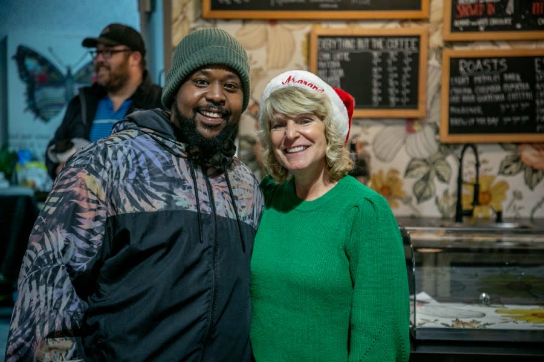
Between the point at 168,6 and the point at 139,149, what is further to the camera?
the point at 168,6

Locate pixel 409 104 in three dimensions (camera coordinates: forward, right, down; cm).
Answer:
(308, 85, -47)

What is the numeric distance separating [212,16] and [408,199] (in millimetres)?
1659

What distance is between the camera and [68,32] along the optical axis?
5250mm

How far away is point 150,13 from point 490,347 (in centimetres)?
304

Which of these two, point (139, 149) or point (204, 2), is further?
point (204, 2)

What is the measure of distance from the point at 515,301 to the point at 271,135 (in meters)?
1.36

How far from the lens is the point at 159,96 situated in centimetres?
284

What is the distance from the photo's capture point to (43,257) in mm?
1263

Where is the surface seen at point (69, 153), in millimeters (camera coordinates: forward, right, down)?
(2785, -1128, -152)

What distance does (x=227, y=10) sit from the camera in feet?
9.99

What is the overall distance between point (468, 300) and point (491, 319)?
14 centimetres

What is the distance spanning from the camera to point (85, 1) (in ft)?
13.1

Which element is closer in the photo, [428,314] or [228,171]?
[228,171]

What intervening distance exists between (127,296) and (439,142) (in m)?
2.34

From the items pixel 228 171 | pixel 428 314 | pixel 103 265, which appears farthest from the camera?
pixel 428 314

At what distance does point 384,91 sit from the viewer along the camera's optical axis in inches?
121

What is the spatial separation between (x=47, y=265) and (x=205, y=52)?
29.1 inches

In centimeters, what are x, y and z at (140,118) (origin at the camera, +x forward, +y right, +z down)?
(152, -40, -19)

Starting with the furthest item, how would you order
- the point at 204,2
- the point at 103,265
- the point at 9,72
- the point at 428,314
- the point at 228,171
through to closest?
1. the point at 9,72
2. the point at 204,2
3. the point at 428,314
4. the point at 228,171
5. the point at 103,265

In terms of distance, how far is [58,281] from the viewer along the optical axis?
1.27 metres

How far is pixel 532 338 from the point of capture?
203 cm

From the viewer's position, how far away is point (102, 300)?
1328 mm
